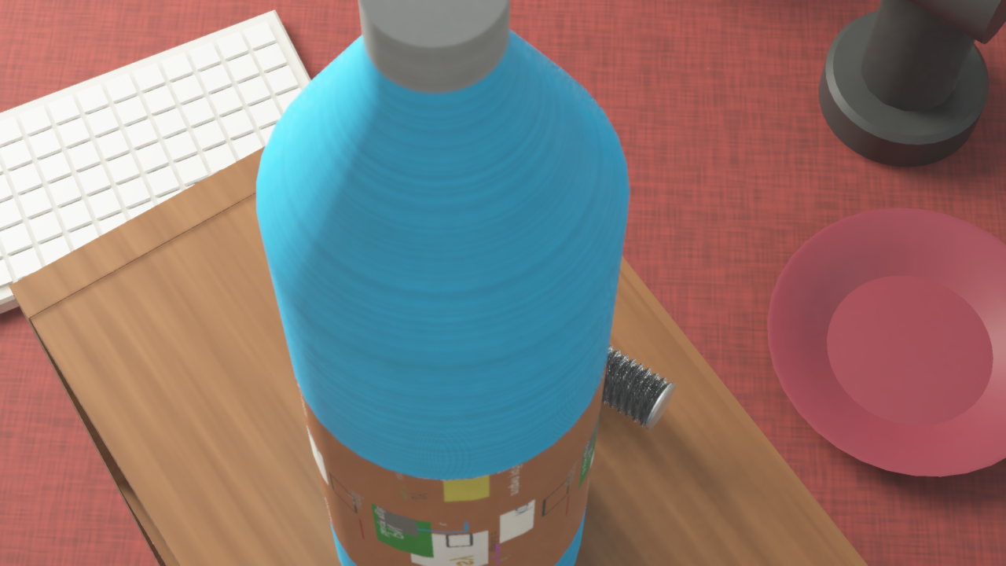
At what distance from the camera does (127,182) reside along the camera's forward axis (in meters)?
1.08

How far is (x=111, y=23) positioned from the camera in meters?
1.16

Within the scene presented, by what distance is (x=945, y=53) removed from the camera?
1.03 meters

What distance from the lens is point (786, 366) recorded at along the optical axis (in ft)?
3.37

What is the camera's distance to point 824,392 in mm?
1030

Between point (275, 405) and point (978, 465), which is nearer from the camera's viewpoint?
point (275, 405)

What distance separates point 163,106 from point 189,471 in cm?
52.4

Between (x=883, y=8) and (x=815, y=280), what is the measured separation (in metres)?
0.17

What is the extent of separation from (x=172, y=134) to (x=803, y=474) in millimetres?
442

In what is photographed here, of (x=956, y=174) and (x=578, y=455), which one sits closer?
(x=578, y=455)

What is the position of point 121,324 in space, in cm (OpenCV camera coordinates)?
(-14.2, 1.5, 65.4)

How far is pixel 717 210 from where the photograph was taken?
1097mm

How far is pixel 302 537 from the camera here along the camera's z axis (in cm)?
61.6

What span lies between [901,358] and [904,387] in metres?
0.02

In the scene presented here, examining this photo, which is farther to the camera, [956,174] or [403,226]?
[956,174]

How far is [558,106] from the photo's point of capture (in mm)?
383

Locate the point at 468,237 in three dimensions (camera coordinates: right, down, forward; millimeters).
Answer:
(-7, -10, 375)

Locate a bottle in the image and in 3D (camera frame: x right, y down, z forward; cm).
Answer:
(447, 285), at (-1.2, 0.1, 38.2)
